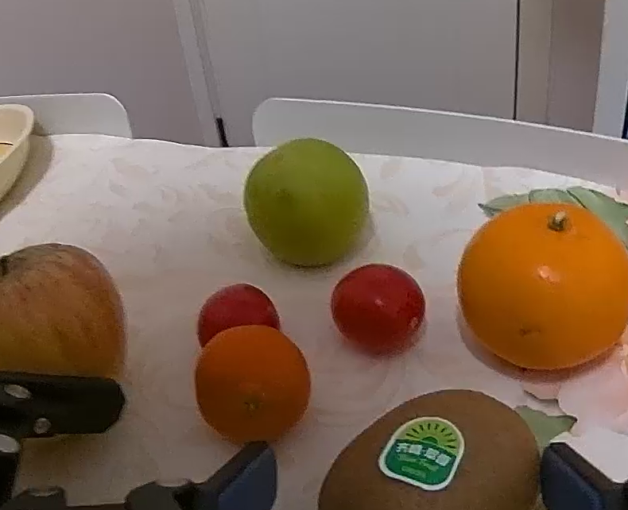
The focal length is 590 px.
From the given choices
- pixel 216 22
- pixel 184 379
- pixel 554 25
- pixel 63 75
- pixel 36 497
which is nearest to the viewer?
pixel 36 497

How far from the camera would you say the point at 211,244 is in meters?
0.280

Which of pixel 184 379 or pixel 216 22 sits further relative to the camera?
pixel 216 22

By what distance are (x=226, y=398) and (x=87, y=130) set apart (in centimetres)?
29.9

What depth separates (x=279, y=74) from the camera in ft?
4.458

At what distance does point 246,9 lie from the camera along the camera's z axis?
4.210 feet

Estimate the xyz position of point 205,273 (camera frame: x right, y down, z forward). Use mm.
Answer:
(-49, 8, 263)

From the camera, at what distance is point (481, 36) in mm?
1075

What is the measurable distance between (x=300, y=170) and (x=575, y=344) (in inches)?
4.89

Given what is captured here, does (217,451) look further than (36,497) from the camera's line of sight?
Yes

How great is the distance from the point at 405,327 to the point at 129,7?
4.200ft

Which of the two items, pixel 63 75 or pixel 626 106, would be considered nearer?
pixel 626 106

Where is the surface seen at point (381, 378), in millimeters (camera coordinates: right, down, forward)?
(23, 42, 200)

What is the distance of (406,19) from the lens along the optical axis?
1128mm

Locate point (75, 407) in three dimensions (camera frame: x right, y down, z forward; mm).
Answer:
(-73, 44, 164)

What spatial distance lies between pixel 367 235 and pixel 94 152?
223mm

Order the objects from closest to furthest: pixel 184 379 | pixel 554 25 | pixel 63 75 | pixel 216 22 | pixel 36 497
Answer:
pixel 36 497, pixel 184 379, pixel 554 25, pixel 63 75, pixel 216 22

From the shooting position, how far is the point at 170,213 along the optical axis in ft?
1.013

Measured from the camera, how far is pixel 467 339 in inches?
8.15

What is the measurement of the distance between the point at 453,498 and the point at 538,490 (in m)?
0.024

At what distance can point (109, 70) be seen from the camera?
1.234 meters

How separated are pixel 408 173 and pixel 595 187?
0.091 m

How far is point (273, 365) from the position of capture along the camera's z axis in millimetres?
174
